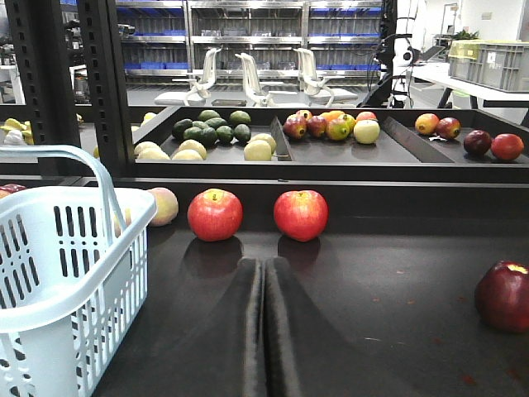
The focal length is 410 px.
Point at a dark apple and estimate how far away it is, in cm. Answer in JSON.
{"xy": [503, 295], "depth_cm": 48.7}
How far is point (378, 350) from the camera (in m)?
0.48
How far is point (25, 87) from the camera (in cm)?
80.5
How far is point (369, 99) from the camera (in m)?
2.34
